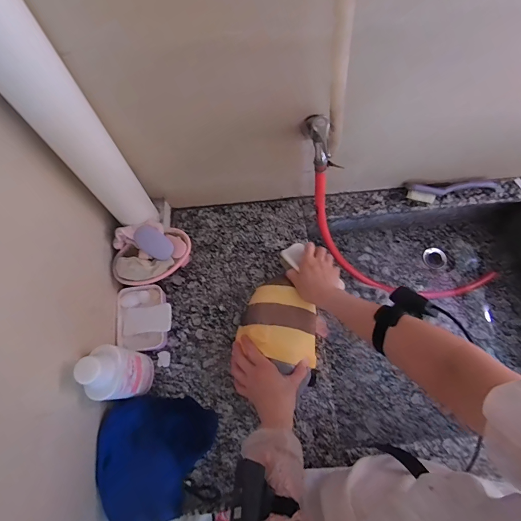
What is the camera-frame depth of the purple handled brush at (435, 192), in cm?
79.3
